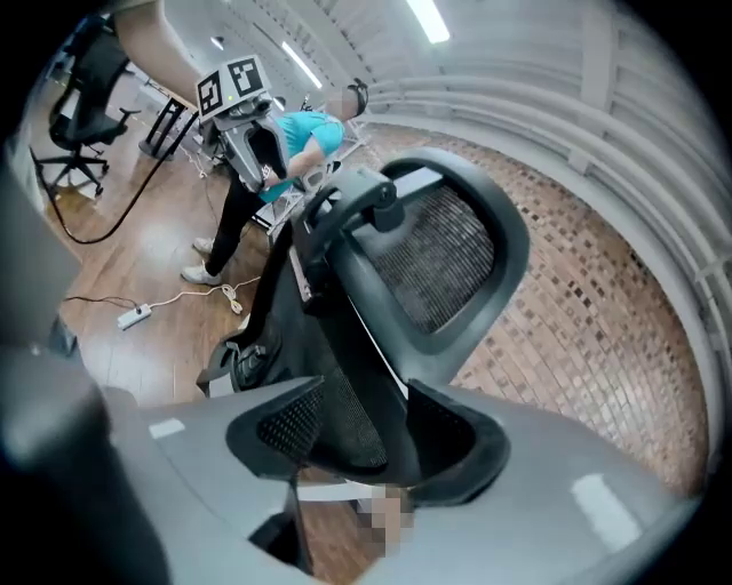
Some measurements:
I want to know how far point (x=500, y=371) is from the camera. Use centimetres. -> 66.6 centimetres
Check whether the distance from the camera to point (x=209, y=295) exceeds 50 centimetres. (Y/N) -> Y
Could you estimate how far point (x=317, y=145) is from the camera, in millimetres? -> 801 millimetres
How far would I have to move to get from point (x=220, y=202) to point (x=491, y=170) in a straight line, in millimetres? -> 3035 millimetres
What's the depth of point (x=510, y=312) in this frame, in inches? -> 28.3 inches
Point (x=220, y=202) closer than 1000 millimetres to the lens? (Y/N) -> N
